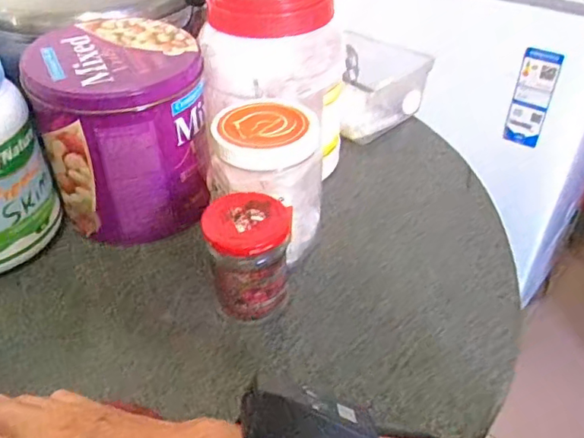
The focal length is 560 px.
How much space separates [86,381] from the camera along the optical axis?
418mm

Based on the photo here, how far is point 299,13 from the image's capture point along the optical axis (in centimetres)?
50.3

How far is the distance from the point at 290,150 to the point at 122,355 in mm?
207

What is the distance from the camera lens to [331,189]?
0.607 metres

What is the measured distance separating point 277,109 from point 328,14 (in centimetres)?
10.9

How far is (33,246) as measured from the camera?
0.502m

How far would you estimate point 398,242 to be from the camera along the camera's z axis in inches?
20.56

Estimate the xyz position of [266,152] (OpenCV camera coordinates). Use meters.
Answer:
(-0.020, -0.052, 0.440)

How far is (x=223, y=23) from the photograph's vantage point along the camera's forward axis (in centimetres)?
50.6

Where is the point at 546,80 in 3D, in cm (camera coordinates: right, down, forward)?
(43.2, -23.5, 98.2)

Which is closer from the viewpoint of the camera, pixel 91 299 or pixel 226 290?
pixel 226 290

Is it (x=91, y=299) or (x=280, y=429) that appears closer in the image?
(x=280, y=429)

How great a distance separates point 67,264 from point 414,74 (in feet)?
1.426

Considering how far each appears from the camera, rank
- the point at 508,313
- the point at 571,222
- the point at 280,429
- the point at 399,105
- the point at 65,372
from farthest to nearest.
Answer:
1. the point at 571,222
2. the point at 399,105
3. the point at 508,313
4. the point at 65,372
5. the point at 280,429

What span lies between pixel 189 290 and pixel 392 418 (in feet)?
0.631

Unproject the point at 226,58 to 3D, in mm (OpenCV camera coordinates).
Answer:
(-60, -146, 515)

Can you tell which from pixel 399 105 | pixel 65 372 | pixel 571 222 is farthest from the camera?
pixel 571 222

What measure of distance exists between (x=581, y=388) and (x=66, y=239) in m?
1.380

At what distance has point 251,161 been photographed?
441 mm

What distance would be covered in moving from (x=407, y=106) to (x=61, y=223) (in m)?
0.412

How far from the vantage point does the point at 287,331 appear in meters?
0.448

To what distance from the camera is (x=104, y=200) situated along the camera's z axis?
49.1cm
